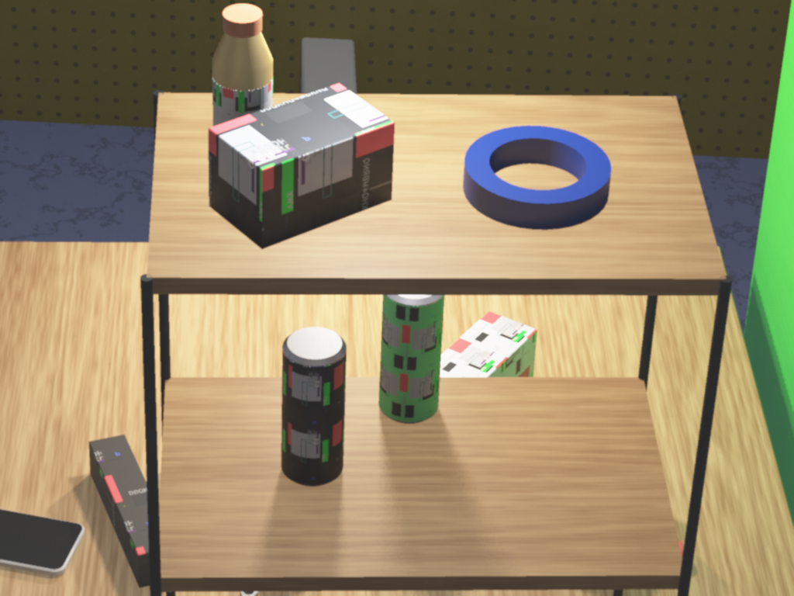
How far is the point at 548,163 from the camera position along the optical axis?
76.38 inches

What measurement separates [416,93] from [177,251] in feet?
9.621

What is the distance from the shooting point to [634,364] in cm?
274.3

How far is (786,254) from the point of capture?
2.789 m

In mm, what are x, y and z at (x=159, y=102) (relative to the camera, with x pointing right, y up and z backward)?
(-195, 160, -2000)

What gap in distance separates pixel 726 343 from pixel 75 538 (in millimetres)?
795

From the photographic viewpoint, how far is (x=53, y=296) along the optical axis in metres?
2.811

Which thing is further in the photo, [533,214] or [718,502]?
[718,502]

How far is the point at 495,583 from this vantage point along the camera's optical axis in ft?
6.509

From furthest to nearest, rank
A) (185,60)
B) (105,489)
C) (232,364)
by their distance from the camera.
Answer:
1. (185,60)
2. (232,364)
3. (105,489)

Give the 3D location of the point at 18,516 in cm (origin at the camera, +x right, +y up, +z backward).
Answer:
(-38.4, -22.2, -247.9)

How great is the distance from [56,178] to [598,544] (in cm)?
277.2

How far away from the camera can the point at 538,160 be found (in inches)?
76.40

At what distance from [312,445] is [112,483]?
494mm

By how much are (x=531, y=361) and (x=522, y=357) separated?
0.092 ft

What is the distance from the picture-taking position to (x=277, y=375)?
2.702m

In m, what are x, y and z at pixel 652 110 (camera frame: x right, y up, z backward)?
(0.211, 0.155, -2.018)

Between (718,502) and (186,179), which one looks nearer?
(186,179)

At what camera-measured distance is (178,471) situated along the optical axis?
207.4cm

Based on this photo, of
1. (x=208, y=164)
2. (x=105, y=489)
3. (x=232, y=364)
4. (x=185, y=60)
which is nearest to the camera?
(x=208, y=164)

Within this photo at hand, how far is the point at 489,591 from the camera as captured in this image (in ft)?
7.951

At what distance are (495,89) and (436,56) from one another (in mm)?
136
